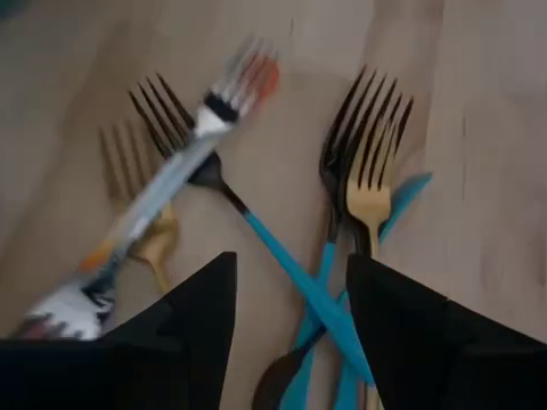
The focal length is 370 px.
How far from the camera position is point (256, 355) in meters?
0.165

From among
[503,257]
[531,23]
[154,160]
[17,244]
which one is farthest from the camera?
[531,23]

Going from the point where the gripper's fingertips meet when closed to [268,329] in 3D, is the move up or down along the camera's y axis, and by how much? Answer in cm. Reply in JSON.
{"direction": "down", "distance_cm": 3.7}

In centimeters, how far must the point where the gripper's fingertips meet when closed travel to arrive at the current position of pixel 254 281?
6.8

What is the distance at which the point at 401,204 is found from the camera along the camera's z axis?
0.650 ft

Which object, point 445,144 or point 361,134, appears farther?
point 445,144

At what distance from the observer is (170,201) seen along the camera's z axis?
17.0 centimetres

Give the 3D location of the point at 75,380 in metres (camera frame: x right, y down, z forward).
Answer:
(-0.019, 0.017, 0.034)

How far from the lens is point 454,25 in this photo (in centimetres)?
26.4

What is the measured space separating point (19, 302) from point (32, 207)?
3.9cm

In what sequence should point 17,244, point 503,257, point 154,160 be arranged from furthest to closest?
point 503,257 > point 154,160 > point 17,244

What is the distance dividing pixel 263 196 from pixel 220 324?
0.111 meters

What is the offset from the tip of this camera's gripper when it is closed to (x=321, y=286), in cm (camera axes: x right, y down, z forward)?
(1.5, 1.7, 6.1)

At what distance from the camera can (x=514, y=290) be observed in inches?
8.44

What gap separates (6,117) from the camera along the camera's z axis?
0.161 m

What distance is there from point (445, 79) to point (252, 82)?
0.437 ft

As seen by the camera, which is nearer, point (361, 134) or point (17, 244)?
point (17, 244)

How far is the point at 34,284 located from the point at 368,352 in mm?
134

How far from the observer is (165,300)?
0.073m

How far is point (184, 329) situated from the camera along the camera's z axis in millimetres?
61

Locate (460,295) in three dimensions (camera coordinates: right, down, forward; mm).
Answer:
(103, 50, 203)

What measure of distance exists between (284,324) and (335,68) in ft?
0.490

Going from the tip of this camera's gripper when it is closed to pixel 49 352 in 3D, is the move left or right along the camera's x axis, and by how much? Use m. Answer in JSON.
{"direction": "left", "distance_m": 0.028}

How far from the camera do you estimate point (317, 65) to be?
0.219 metres

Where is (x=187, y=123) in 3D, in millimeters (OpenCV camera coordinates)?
(-43, -41, 183)

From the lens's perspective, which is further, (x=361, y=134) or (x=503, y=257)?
(x=503, y=257)
